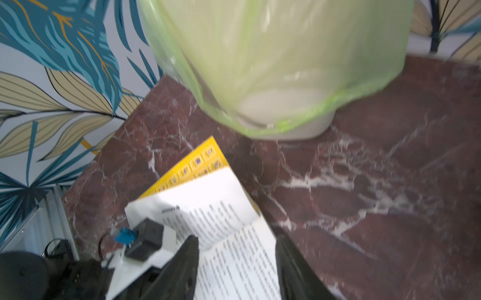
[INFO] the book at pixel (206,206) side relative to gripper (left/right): Left.
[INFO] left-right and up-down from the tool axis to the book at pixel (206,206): 4.1cm left and 7.6cm down.
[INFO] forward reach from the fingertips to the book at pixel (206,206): 10.3cm.
